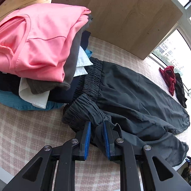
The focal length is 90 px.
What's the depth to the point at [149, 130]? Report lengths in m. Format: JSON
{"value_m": 0.238}
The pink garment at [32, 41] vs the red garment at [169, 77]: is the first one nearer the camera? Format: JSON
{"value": true}
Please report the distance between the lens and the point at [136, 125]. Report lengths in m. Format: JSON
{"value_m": 0.241}
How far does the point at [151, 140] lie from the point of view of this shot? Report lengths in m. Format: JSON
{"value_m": 0.238}
